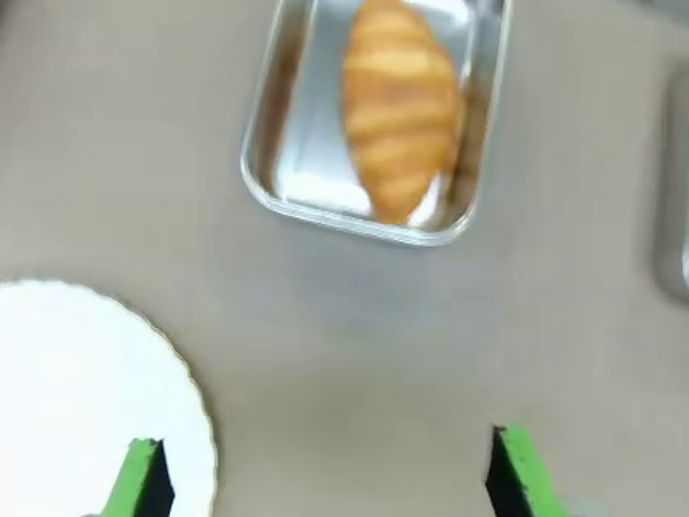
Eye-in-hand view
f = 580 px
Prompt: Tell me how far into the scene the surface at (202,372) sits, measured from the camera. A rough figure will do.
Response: 0.34m

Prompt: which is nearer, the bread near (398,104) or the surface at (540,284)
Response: the bread near (398,104)

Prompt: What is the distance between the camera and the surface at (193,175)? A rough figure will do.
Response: 0.34m

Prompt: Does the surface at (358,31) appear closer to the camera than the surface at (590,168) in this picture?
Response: yep

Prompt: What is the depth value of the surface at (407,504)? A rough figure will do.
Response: 0.34m

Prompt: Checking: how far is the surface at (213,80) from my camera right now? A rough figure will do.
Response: 0.35m

